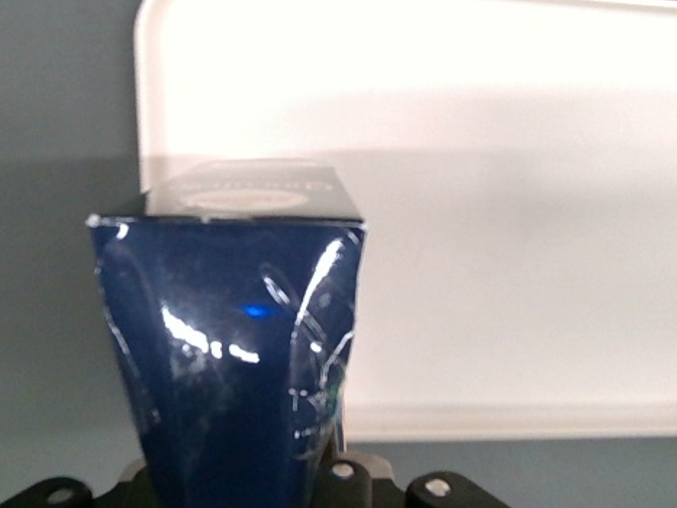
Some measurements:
Question: How far away does the dark blue box at (x=228, y=379) sit from the point where this was shot, in millimetres? A rough figure will do. Write missing for anything that's not in the picture.
Answer: About 82 mm.

Question: i need the depth for the spot at (x=209, y=292)
Use millimetres. A rough figure will do.
Answer: Roughly 80 mm.

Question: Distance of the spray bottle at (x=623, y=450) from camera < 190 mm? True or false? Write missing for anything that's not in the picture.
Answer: missing

